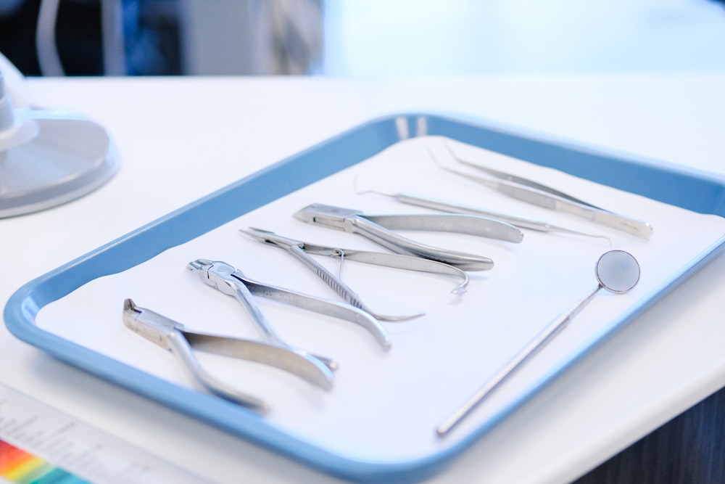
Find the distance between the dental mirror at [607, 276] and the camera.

I'd estimate 60.6 cm.

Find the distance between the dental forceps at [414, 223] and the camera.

I'd estimate 67.6 cm.

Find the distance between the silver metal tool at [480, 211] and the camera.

I'd estimate 68.9 cm.

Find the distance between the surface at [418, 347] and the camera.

I'd estimate 57.5 cm.

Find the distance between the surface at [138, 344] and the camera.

I'd estimate 58.3 cm.

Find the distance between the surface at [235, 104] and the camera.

I'd estimate 91.0 cm.

